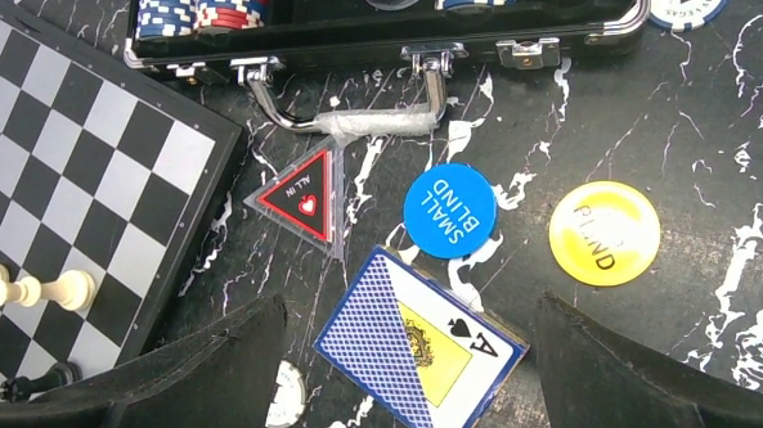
If I wanted my jaws lined up with the chessboard located at (116, 163), how far would I slide sideways?
1. left: 0.190 metres
2. right: 0.190 metres
1
tcp to the chessboard located at (116, 163) along the approach axis, how far
1. 0.084 metres
2. 0.164 metres
2
